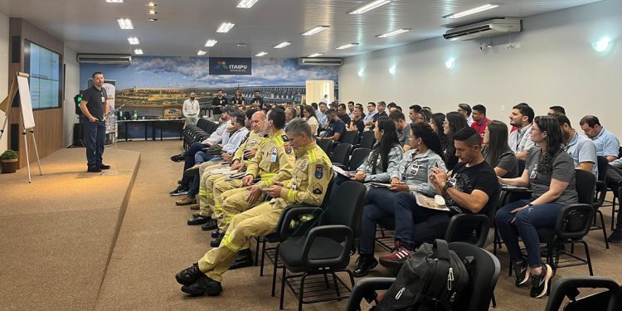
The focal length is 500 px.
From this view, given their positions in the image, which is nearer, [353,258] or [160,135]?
[353,258]

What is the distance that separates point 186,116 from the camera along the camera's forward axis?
1634 centimetres

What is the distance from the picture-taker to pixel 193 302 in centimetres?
339

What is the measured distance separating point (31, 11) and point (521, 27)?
343 inches

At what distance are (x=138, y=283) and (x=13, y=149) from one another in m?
6.18

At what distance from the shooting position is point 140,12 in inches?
332

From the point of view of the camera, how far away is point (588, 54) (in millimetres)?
8094

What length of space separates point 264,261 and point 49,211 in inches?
99.0

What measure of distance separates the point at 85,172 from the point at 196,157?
2.08m

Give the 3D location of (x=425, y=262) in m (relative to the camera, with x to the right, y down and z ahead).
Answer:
(0.41, 0.39, 1.79)

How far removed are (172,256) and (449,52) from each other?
9.38 meters

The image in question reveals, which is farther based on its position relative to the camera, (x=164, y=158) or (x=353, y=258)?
(x=164, y=158)

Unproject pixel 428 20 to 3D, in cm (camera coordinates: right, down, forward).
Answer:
(224, -258, 952)

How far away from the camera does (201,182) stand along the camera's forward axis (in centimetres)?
562

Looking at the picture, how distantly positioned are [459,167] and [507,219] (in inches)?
25.9

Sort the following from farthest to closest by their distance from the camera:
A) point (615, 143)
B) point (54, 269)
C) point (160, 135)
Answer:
point (160, 135) → point (615, 143) → point (54, 269)

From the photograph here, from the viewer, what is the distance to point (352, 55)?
58.7 feet

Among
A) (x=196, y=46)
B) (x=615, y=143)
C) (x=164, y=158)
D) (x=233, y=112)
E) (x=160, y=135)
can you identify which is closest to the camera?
(x=615, y=143)

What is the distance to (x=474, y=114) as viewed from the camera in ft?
25.1

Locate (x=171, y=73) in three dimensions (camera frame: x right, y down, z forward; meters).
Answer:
(-5.08, -2.98, 18.09)

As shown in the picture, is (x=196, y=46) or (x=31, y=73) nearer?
(x=31, y=73)

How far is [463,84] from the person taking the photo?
11398 mm

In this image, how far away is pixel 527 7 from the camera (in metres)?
8.19
